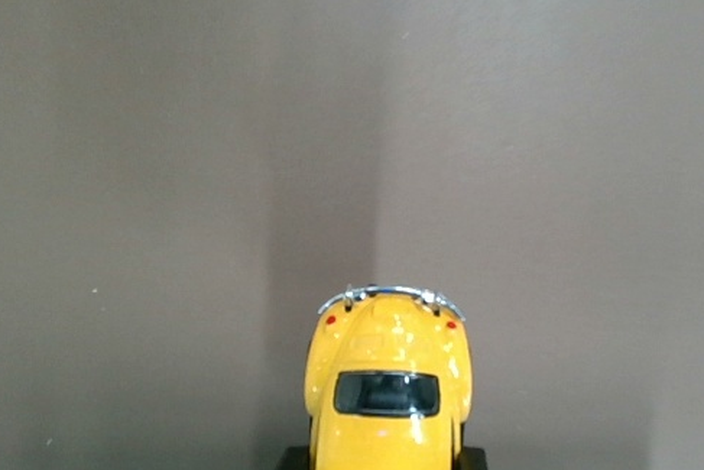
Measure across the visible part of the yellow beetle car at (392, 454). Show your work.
True span ≈ 3.7 cm
Endpoints: (309, 453), (455, 456)
Span in the image = √((455 - 309)² + (456 - 453)²) = 146 px
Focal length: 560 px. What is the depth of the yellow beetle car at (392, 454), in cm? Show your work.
Depth = focal length · true span / span in the image = 560 · 3.7 / 146 = 14.2 cm
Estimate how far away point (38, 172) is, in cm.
24.0
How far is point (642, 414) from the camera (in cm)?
29.3
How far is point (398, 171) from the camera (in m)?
0.261
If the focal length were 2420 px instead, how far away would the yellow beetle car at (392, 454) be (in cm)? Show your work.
Depth = focal length · true span / span in the image = 2420 · 3.7 / 146 = 61.3 cm
